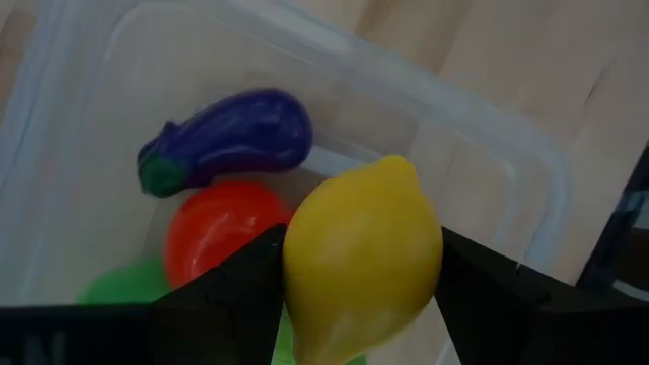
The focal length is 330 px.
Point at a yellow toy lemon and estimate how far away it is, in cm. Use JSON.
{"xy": [363, 239], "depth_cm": 7.8}
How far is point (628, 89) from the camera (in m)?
0.193
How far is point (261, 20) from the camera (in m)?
0.145
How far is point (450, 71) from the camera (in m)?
0.168
